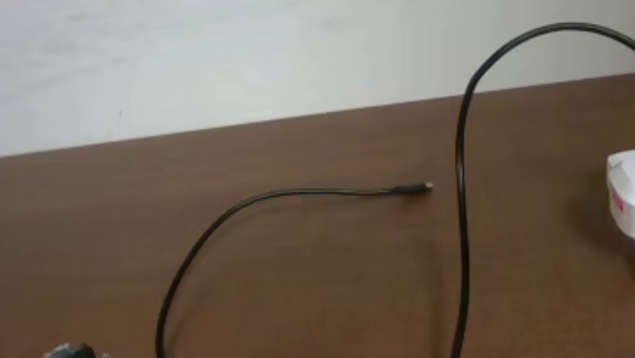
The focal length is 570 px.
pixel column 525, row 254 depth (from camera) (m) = 0.367
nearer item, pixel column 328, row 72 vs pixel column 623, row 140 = pixel column 623, row 140
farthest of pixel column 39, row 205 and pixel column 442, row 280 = pixel column 39, row 205
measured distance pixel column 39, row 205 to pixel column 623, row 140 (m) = 0.555
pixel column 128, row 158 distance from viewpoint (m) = 0.642
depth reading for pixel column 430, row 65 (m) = 0.593
